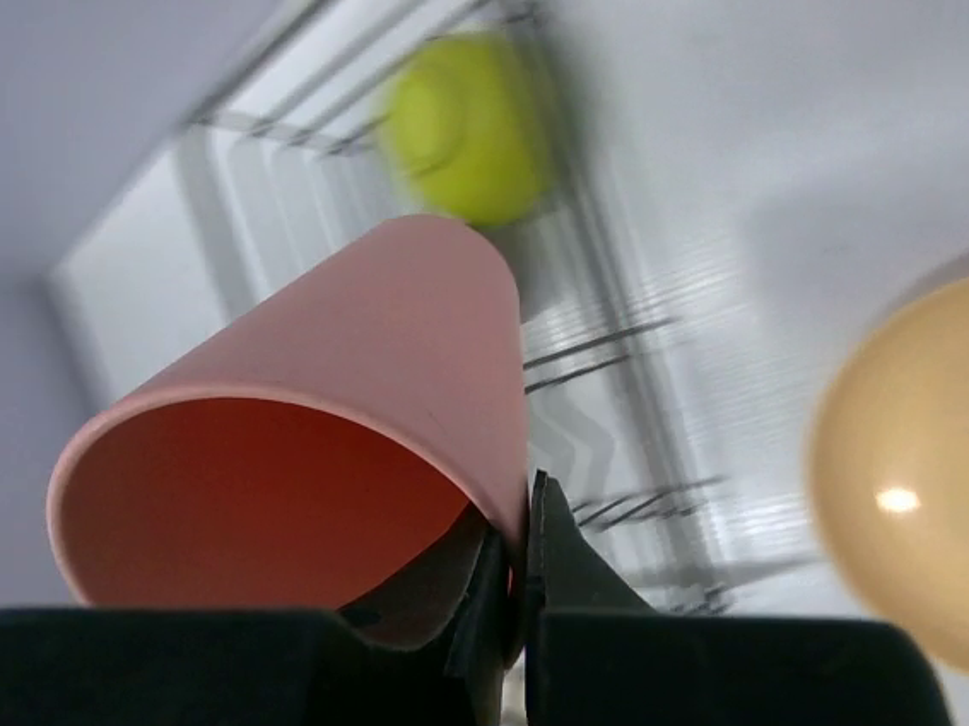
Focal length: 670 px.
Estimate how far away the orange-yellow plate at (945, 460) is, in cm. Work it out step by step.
Real span ~ 18.4 cm
Opposite edges: (944, 287), (944, 660)
Apparent span = 660 - 287 = 373 px
Depth = focal length * real span / apparent span = 670 * 18.4 / 373 = 33.1 cm
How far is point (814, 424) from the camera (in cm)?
35.1
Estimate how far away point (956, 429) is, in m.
0.33
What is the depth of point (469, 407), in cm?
12.3
